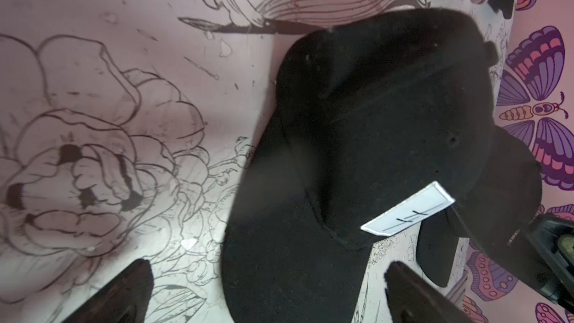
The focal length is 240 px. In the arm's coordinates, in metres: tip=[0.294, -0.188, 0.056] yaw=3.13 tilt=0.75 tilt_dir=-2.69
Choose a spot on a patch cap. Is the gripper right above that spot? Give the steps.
Patch cap: pixel (366, 135)
Where the gripper would land: (215, 226)
Offset right in the image ~ 0.067 m
Offset up in the image ~ 0.045 m
Image right, in the arm's axes = (cos(yaw), sin(yaw)) = (cos(3.13), sin(3.13)) = (-1.000, 0.012)
Image up, in the arm's axes = (-sin(yaw), cos(yaw)) = (-0.012, -1.000)
Move = offset right * image right + offset up * image up = 0.067 * (-1.000, 0.012) + 0.045 * (-0.012, -1.000) = (-0.068, -0.044) m
New position = tip + move = (0.294, -0.188) + (-0.068, -0.044) = (0.226, -0.232) m
Length of the move = sqrt((-0.068)**2 + (-0.044)**2) = 0.081 m
Lined up (within 0.02 m)? 0.081 >= 0.02, so no
